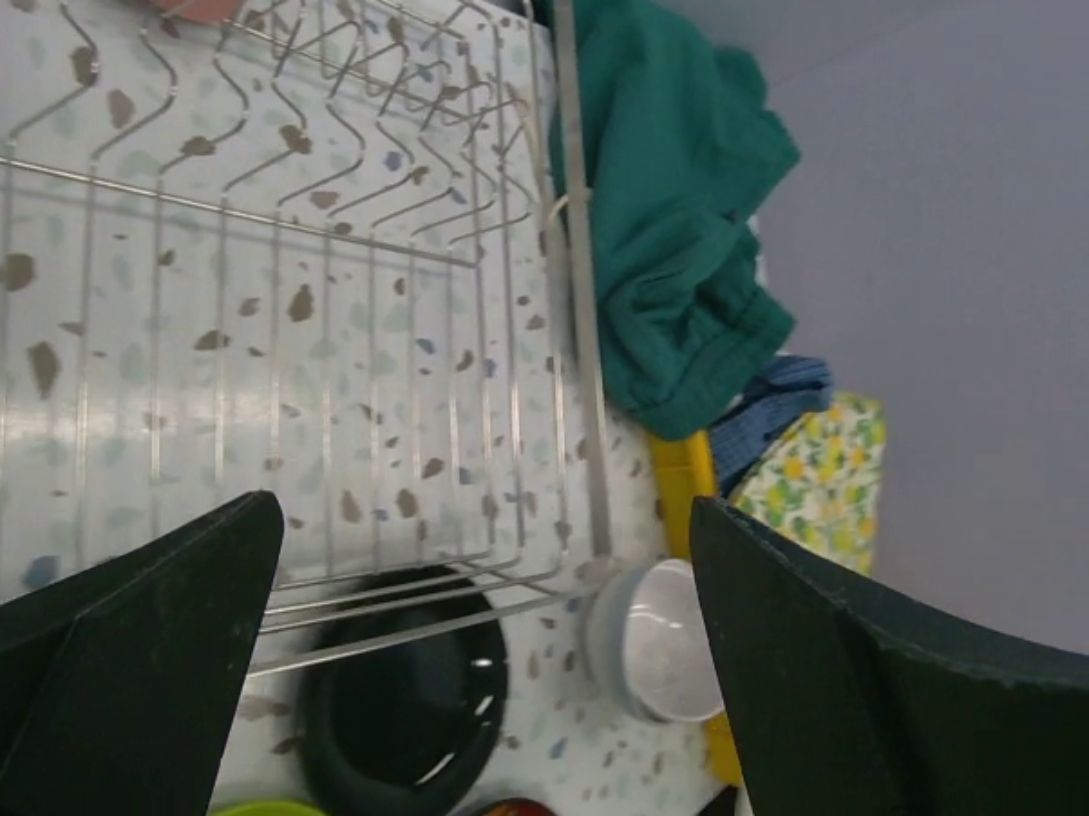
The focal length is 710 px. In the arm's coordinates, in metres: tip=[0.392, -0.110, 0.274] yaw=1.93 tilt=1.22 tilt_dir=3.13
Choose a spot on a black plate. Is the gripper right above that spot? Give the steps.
Black plate: pixel (398, 724)
Where the gripper would land: (105, 525)
Error right in the picture: about 0.169 m
Error up in the picture: about -0.111 m
Picture right, in the arm's axes = (cos(yaw), sin(yaw)) = (cos(1.93), sin(1.93)) = (-0.352, 0.936)
Picture up, in the arm's axes = (-sin(yaw), cos(yaw)) = (-0.936, -0.352)
Move = error right * picture right + error up * picture up = 0.169 * (-0.352, 0.936) + (-0.111) * (-0.936, -0.352) = (0.044, 0.197) m
Goal = tip + move = (0.392, -0.110) + (0.044, 0.197) = (0.436, 0.087) m
Distance to move = sqrt(0.044^2 + 0.197^2) = 0.202 m
Lined up (within 0.02 m)? 0.202 >= 0.02, so no
